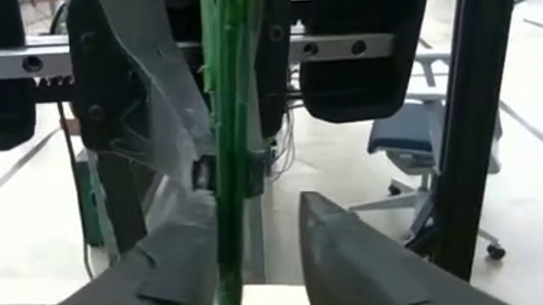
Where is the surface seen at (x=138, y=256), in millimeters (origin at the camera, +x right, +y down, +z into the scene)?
(-21, 16, 72)

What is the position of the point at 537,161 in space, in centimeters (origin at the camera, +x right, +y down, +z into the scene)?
(164.1, 5.4, 306.9)

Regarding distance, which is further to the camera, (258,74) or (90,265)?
(90,265)

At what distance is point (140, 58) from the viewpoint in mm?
129

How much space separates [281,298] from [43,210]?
7.372 feet

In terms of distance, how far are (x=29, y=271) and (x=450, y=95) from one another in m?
2.16

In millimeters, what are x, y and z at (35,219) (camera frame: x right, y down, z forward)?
(-1315, 375, 2477)

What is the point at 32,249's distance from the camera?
2225mm

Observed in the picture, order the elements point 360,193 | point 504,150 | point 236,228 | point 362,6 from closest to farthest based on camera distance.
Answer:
point 236,228, point 362,6, point 360,193, point 504,150

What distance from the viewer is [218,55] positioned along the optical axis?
10.5 cm

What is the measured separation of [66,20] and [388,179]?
9.102ft

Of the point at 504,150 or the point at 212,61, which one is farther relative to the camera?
the point at 504,150

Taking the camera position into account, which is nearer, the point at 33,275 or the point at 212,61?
the point at 212,61

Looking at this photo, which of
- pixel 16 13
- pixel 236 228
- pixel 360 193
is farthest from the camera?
pixel 360 193

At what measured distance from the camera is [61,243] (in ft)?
7.46

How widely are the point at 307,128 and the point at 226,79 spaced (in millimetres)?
3406

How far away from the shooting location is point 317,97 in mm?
196

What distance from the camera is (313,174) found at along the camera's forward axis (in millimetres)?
2859

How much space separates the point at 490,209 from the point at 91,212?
2032 millimetres

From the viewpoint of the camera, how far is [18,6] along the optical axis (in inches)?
5.87

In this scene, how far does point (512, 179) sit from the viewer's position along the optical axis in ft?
9.47

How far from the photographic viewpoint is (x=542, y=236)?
7.780 feet

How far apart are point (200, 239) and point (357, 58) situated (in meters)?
0.13
